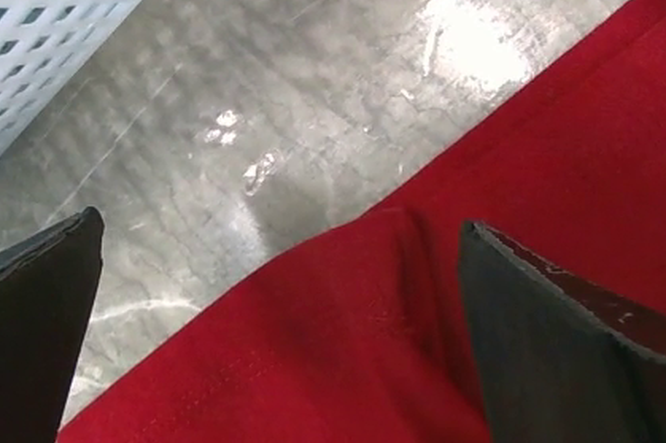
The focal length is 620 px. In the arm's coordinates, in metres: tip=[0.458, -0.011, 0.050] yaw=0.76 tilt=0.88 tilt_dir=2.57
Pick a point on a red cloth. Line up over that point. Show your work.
Red cloth: at (310, 407)
Spot straight below the gripper: (318, 213)
Gap right in the picture: about -0.002 m
Gap up in the picture: about -0.059 m
Picture right, in the arm's axes = (cos(yaw), sin(yaw)) = (cos(0.76), sin(0.76)) = (0.725, 0.689)
Picture up, in the arm's axes = (-sin(yaw), cos(yaw)) = (-0.689, 0.725)
Move = gap right * picture right + gap up * picture up = -0.002 * (0.725, 0.689) + (-0.059) * (-0.689, 0.725) = (0.039, -0.044) m
New position = tip + move = (0.458, -0.011) + (0.039, -0.044) = (0.497, -0.055) m
Length of the move = sqrt(0.039^2 + (-0.044)^2) = 0.059 m
Lined up before moving (within 0.02 m)? 0.059 >= 0.02, so no
